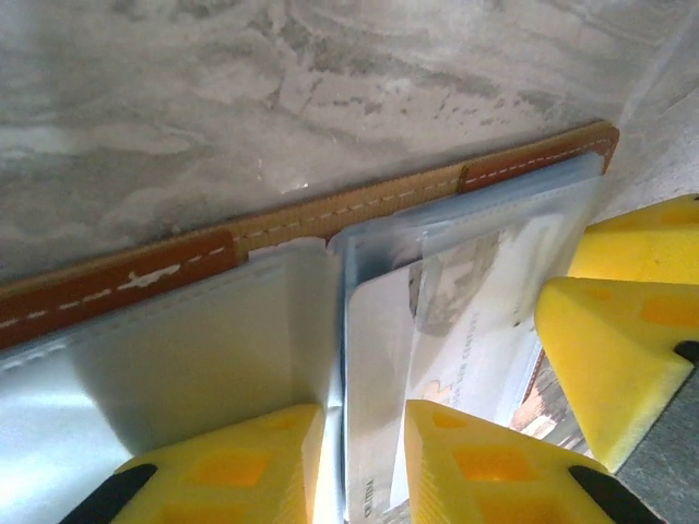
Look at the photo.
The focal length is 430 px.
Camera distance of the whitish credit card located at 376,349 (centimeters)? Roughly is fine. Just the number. 8
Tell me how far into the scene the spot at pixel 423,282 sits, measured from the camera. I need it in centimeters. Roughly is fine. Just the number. 8
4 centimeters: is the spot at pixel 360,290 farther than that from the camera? Yes.
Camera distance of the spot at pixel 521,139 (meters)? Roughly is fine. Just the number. 0.09
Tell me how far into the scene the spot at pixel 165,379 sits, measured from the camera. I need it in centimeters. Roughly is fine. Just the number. 6
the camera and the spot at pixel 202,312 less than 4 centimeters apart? No.
